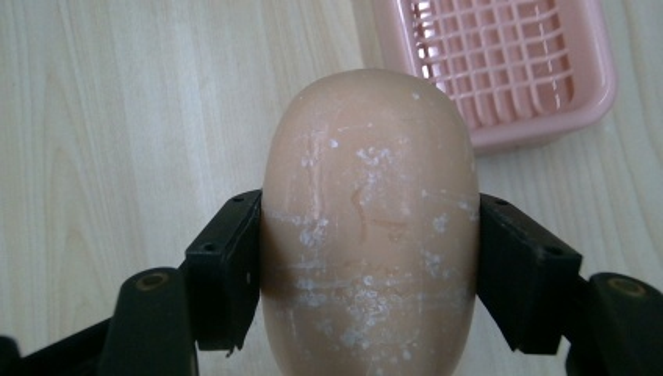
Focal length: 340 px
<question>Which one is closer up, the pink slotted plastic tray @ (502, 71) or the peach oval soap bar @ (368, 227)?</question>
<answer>The peach oval soap bar.</answer>
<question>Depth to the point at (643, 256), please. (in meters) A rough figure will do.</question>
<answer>0.17 m.</answer>
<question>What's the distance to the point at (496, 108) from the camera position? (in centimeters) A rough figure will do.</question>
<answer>15 cm.</answer>
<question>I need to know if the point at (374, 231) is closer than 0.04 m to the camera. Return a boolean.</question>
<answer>False</answer>
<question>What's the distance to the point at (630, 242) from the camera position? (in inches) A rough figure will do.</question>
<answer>7 in.</answer>
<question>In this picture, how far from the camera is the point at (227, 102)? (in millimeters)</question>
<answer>178 mm.</answer>
